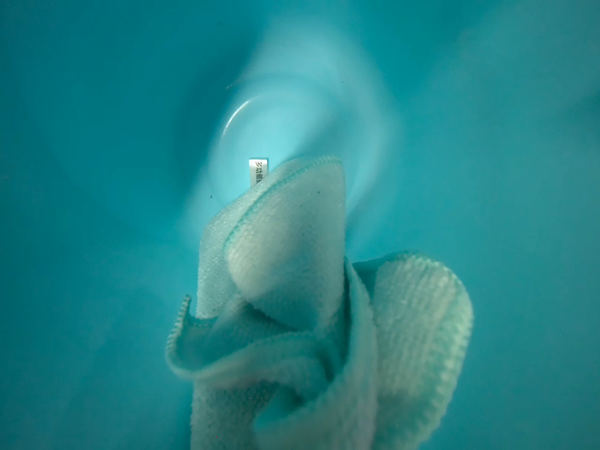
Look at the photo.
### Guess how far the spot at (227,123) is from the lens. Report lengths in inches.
Around 6.3 inches

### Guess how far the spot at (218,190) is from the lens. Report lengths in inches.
Around 6.7 inches

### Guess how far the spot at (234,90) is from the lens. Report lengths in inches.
Around 5.9 inches

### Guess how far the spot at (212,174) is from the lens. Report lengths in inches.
Around 6.6 inches

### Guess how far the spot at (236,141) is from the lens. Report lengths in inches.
Around 6.4 inches

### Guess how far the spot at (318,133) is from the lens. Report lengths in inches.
Around 6.1 inches

